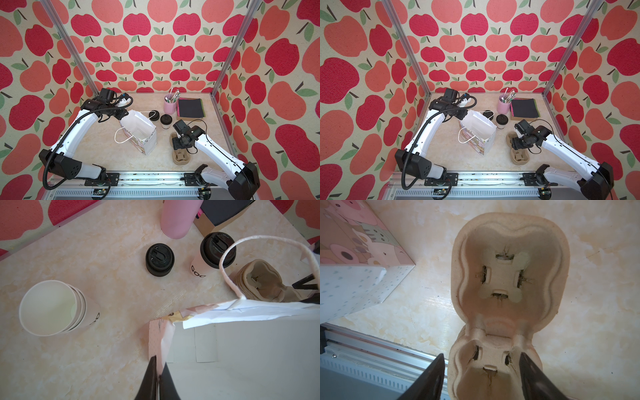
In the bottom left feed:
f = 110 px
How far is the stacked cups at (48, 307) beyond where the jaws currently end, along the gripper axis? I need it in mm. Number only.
133

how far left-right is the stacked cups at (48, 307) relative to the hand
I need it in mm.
left: 214

